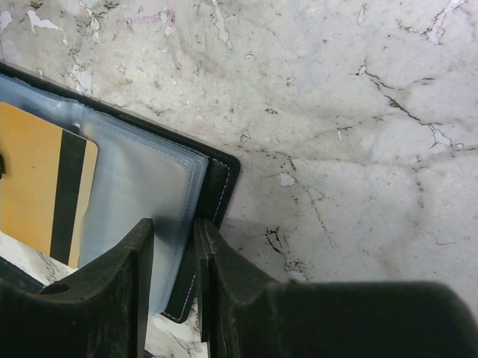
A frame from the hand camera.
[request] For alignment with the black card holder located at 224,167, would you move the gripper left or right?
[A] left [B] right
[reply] B
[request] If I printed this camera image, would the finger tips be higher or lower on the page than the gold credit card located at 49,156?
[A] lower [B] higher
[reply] A
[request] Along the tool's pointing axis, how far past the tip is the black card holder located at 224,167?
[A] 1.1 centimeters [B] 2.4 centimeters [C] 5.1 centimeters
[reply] A
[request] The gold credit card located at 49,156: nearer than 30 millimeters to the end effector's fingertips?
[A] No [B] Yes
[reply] A
